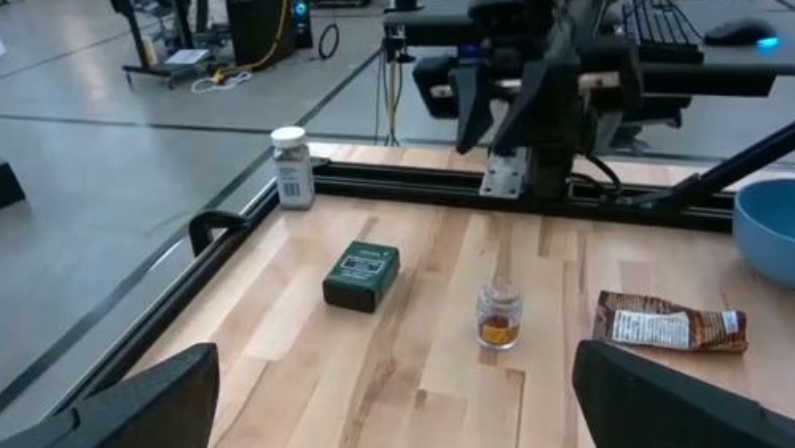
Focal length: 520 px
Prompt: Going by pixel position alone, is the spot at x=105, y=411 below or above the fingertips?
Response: In the image, the spot at x=105, y=411 is below the fingertips.

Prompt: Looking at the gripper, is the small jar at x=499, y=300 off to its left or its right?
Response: My answer: right.

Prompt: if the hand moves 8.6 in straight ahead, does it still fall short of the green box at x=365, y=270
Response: yep

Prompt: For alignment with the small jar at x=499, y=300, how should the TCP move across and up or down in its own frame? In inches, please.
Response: The alignment correction needed for the small jar at x=499, y=300 in the gripper frame is 4.7 in right and 4.8 in down.

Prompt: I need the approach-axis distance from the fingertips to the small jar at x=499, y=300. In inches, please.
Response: Approx. 12.7 in.

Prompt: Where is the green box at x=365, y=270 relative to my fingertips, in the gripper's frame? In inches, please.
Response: The gripper should go 0.2 in right, 5.1 in down and 16.5 in forward.

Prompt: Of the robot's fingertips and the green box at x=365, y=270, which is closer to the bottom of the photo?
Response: The robot's fingertips are nearer the bottom of the photo than the green box at x=365, y=270.

